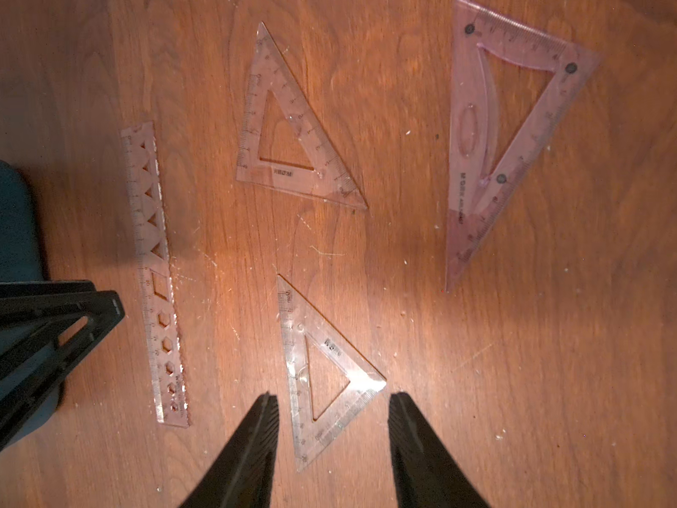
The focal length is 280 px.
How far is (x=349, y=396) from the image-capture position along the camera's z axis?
0.169 m

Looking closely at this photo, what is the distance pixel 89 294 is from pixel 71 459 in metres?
0.207

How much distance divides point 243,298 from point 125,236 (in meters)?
0.107

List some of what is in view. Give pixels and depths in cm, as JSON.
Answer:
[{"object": "small set square", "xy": [324, 374], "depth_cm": 17.2}, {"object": "straight ruler", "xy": [155, 272], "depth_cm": 20.4}]

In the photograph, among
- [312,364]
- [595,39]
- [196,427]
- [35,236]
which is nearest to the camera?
[595,39]

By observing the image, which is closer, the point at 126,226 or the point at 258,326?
the point at 258,326

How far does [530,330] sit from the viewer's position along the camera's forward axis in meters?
0.137

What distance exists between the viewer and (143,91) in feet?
0.638

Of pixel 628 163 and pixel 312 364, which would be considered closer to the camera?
pixel 628 163

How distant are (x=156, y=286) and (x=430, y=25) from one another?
228 mm

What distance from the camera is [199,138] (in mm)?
184

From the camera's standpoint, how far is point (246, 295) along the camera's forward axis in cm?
18.4

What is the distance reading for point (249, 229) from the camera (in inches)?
7.06

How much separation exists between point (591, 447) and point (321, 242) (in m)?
0.160

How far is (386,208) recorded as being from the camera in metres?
0.153

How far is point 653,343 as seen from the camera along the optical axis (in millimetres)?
124

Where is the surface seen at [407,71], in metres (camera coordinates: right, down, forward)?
(0.035, -0.086, 0.143)

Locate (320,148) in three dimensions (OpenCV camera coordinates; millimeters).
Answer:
(-10, -55, 158)
